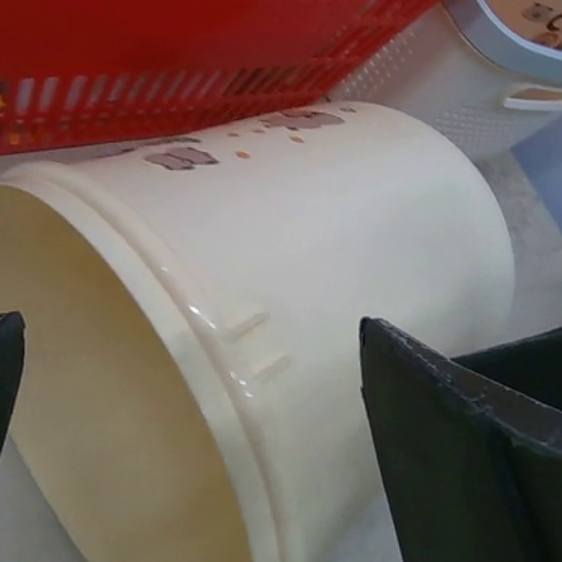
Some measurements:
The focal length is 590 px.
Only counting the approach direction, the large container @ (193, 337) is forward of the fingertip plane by 1.4 cm.
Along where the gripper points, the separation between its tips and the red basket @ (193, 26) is 24.7 cm.
